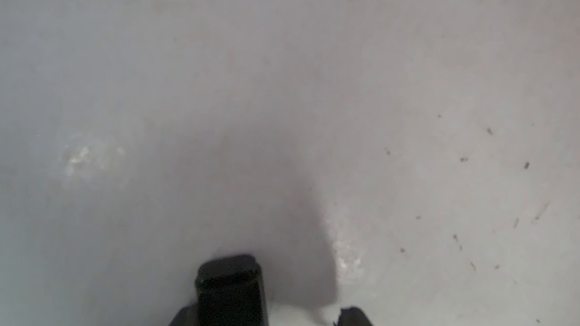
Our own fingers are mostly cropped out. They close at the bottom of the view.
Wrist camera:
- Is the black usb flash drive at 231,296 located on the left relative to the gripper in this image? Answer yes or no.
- yes
